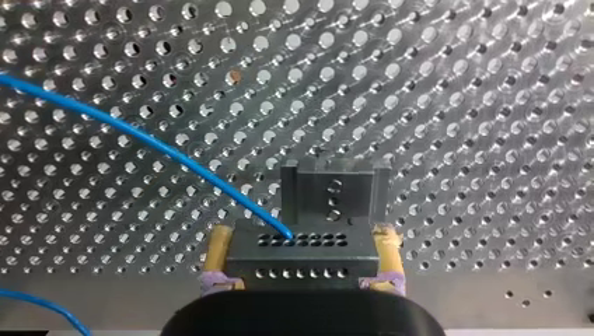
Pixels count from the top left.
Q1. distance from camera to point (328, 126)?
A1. 0.274 m

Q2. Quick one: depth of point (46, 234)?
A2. 0.328 m

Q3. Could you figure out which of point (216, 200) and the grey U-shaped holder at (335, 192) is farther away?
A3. point (216, 200)

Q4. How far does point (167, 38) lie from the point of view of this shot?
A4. 0.255 m

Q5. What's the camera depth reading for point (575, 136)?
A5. 0.268 m

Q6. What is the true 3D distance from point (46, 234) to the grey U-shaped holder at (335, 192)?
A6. 0.267 m

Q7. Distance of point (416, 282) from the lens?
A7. 0.326 m

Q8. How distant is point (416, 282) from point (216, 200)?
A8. 0.165 m

